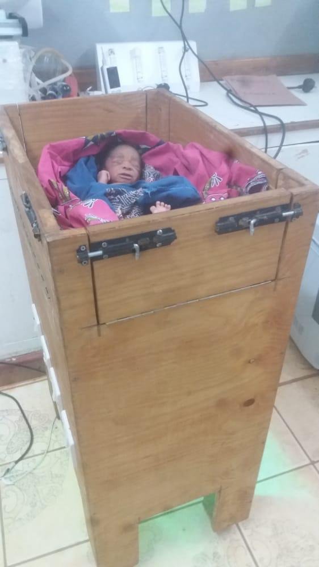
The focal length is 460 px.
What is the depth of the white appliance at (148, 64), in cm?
140.5
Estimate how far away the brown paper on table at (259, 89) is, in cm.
150.0
